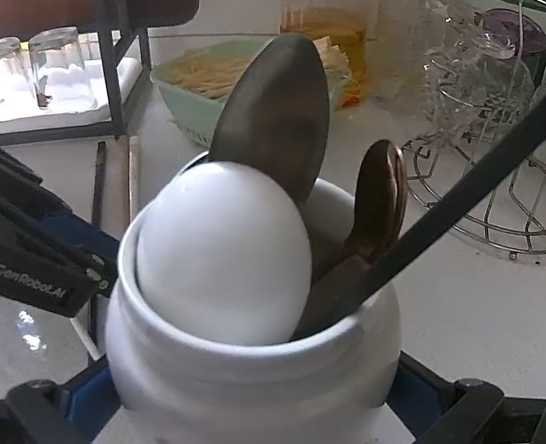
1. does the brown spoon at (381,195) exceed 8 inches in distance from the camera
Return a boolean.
false
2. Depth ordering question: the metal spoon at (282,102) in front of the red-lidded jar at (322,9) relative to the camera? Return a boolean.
true
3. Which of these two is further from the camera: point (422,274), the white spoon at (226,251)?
point (422,274)
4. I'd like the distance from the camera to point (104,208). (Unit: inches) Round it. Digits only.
12
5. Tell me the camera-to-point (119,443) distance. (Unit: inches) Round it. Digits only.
7
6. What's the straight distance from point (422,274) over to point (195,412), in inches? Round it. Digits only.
9
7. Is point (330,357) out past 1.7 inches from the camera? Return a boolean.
true
